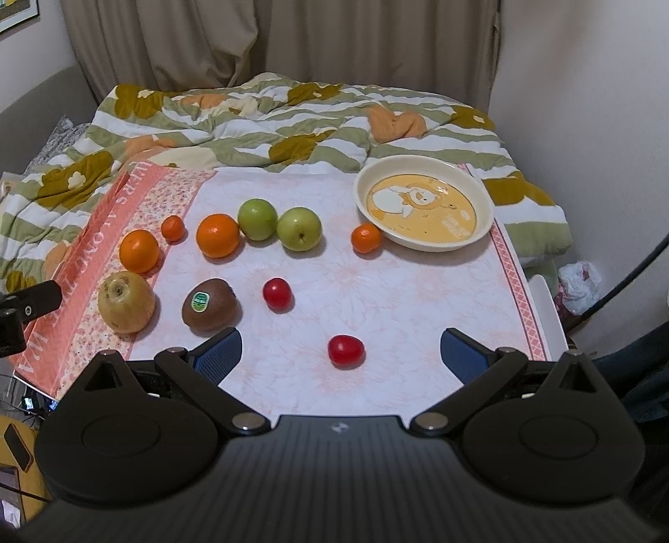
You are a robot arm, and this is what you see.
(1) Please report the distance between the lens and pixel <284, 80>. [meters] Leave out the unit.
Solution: 1.239
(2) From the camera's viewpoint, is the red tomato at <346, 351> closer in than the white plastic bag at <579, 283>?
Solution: Yes.
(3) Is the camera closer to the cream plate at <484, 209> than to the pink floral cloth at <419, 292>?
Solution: No.
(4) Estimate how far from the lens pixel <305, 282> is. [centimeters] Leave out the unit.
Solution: 35.9
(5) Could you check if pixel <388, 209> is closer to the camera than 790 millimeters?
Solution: Yes.
